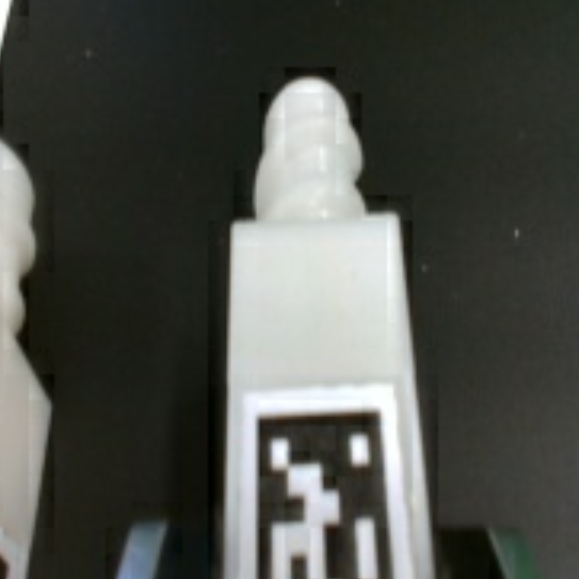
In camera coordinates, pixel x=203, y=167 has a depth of 136 millimeters.
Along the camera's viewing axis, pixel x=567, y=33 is 146 millimeters out.
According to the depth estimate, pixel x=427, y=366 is 116 millimeters from the camera.
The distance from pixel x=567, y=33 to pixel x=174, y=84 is 114 millimeters.
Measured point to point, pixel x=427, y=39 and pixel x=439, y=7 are 9 millimeters apart.
